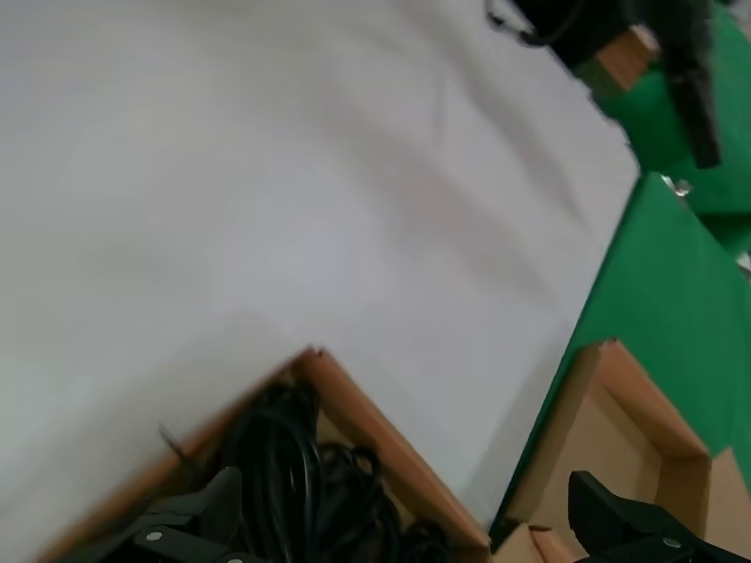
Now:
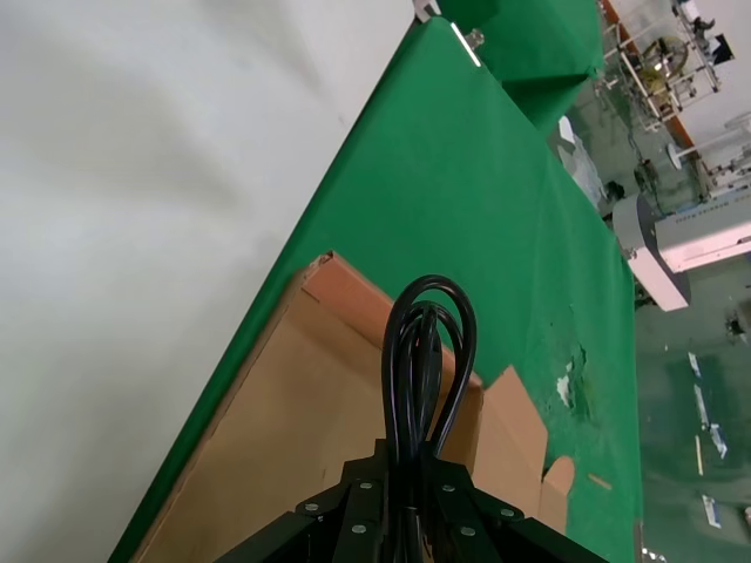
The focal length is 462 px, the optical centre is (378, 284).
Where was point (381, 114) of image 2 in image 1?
[622, 247]
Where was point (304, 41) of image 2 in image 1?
[576, 196]
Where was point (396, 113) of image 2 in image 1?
[631, 246]
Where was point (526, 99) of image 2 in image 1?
[713, 230]
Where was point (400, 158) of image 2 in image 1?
[635, 280]
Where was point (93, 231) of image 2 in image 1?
[493, 307]
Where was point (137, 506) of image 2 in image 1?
[516, 463]
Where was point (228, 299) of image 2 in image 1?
[548, 358]
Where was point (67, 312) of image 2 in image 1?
[486, 348]
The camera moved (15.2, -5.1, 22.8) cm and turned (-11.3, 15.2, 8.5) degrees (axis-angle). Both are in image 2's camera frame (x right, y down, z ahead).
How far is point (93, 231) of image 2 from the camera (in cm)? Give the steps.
Same point in image 1: (493, 307)
Lens distortion: small
With the camera's turn undone = (493, 307) rotated by (11.3, -15.2, -8.5) degrees = (364, 208)
Shift in x = 364 - 93 = 271 px
Pixels from centre = 364 - 378 = -14 px
Depth = (focal length * move right - pixels from centre * move ahead) / shift = (462 * 15.2 - (-14) * 22.8) / 271 = (7022.4 - (-319.2)) / 271 = 7341.6 / 271 = 27.1 cm
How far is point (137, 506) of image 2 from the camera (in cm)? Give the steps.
Same point in image 1: (516, 463)
Lens distortion: small
With the camera's turn undone = (516, 463) rotated by (11.3, -15.2, -8.5) degrees = (402, 347)
Shift in x = 402 - 137 = 265 px
Pixels from centre = 402 - 378 = 24 px
Depth = (focal length * move right - pixels from centre * move ahead) / shift = (462 * 15.2 - 24 * 22.8) / 265 = (7022.4 - 547.2) / 265 = 6475.2 / 265 = 24.4 cm
